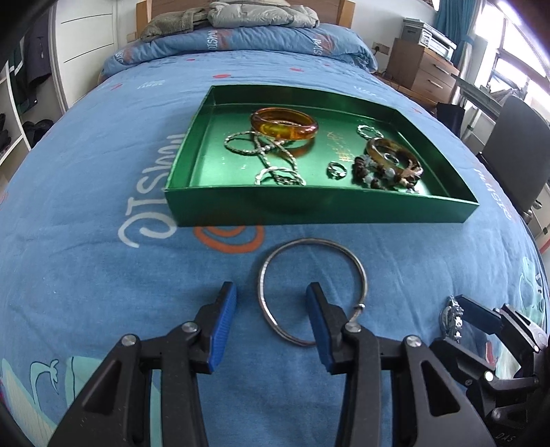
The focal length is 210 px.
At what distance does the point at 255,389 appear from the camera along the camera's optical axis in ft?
0.292

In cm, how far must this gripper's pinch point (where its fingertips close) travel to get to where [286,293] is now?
1.3

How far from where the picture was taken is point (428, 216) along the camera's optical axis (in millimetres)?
154

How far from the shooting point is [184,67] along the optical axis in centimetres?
46.6

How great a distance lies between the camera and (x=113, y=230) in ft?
0.424

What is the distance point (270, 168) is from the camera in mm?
168

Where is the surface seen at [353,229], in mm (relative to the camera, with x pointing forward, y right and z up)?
(149, 60, 1)

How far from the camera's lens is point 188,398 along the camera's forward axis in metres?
0.043

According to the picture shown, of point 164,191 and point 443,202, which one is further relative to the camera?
point 443,202

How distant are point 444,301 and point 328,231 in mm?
116

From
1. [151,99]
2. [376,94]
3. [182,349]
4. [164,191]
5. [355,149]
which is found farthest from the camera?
[376,94]

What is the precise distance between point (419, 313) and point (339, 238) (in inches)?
3.26

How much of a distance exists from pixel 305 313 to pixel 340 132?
224 millimetres

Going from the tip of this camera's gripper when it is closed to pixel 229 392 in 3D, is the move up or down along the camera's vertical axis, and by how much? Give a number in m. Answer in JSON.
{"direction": "down", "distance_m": 0.051}

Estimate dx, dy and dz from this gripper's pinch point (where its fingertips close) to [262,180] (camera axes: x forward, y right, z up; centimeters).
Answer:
(3.7, -0.8, 7.6)

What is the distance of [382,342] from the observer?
70 millimetres

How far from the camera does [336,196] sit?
12.8cm

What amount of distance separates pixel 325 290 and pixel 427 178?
0.697ft

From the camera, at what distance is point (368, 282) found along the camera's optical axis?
127 mm

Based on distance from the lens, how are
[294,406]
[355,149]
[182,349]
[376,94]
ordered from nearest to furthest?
[182,349], [294,406], [355,149], [376,94]

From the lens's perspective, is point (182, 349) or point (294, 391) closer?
point (182, 349)

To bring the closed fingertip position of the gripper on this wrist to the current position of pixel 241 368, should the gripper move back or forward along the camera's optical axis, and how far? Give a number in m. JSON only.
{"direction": "back", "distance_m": 0.035}

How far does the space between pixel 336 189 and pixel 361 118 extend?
0.242 m

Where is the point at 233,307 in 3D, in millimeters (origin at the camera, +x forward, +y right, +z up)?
(109, -21, -41)

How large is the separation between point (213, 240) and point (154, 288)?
0.050m

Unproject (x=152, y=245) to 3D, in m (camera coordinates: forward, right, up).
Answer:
(0.127, -0.081, -0.009)
